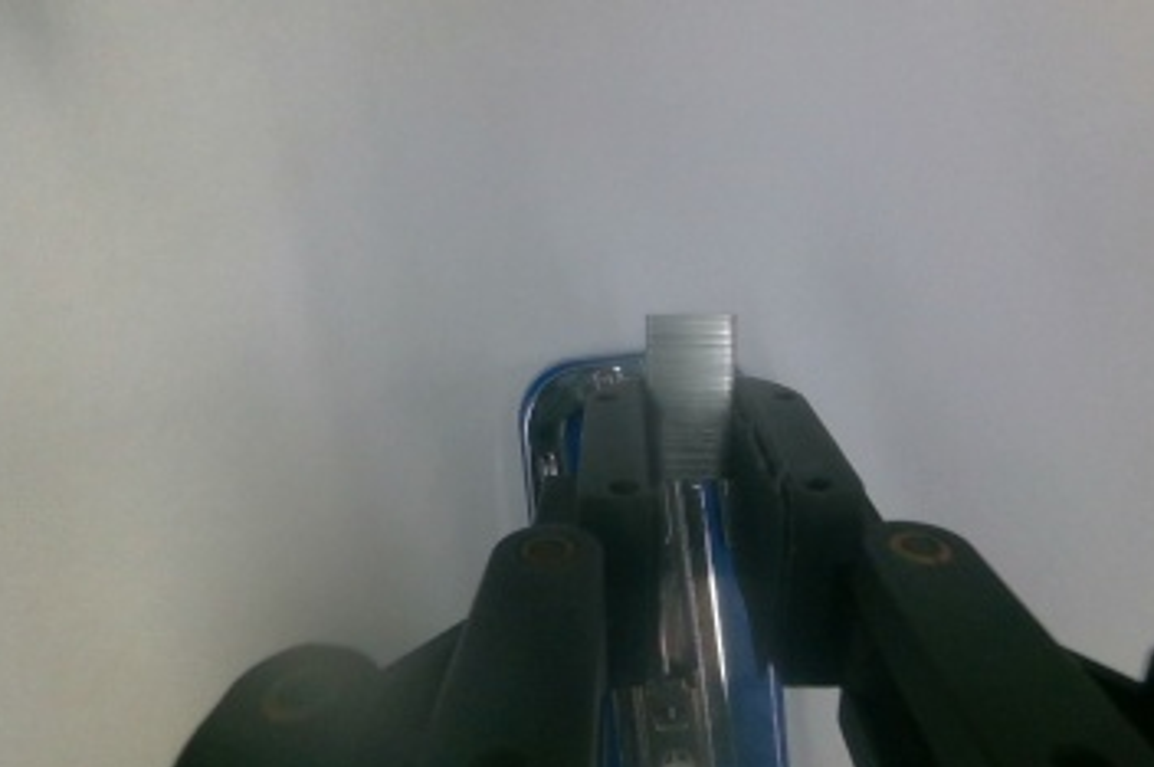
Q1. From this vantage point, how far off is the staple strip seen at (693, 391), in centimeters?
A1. 10.0cm

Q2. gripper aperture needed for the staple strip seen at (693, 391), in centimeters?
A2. 1.1cm

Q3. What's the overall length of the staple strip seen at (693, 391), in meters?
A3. 0.023m

